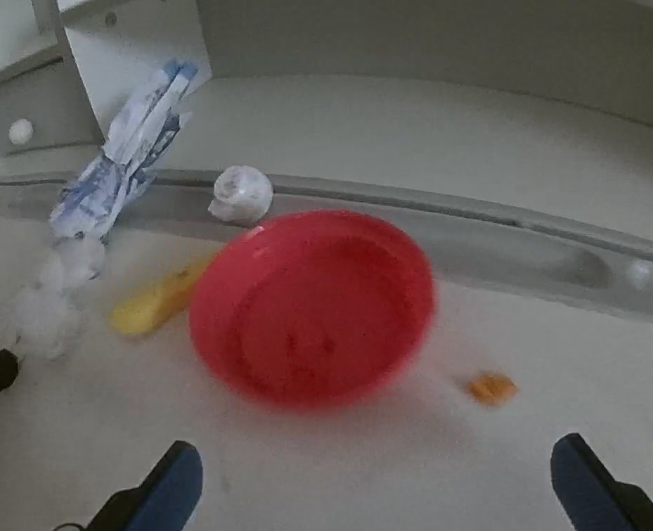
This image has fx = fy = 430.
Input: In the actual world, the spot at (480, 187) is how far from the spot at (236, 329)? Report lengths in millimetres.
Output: 139 mm
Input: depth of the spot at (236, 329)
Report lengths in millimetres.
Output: 167 mm
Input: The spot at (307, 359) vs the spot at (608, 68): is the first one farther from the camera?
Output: no
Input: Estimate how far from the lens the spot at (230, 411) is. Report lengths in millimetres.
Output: 143 mm
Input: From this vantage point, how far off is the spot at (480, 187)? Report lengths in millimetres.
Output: 212 mm
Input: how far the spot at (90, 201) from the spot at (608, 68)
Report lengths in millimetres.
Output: 373 mm
